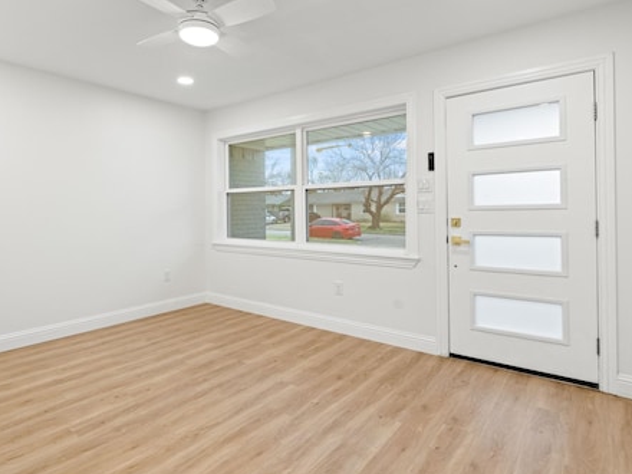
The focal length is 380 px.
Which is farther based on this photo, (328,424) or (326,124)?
(326,124)

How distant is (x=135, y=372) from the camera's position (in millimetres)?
2871

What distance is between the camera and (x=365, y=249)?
3.86 m

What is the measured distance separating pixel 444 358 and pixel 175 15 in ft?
10.5

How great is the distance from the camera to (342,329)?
3902mm

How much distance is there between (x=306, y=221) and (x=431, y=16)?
2.39m

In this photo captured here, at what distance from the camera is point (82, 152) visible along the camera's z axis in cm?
377

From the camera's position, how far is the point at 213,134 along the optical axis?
4.95m

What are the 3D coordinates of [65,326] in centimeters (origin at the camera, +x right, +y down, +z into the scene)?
(-254, 91, 364)

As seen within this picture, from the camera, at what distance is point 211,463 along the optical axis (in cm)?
186

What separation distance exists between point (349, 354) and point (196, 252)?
2.65 meters

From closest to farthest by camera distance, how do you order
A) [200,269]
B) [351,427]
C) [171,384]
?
[351,427] → [171,384] → [200,269]

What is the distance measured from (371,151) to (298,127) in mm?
961

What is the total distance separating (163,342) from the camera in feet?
11.6

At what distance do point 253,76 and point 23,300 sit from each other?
311 cm

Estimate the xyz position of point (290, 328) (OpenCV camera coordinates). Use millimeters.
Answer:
(-290, 975, 4074)

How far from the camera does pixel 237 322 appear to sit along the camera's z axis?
424cm

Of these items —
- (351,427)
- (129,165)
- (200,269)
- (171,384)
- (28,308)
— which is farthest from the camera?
(200,269)

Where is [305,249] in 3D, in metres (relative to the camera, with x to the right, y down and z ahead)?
(-0.14, 0.13, 4.24)

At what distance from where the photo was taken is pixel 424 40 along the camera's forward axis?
3.08 meters

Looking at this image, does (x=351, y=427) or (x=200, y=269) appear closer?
(x=351, y=427)

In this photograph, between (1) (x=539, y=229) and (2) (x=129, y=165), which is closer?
(1) (x=539, y=229)

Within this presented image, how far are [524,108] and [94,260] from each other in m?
4.24
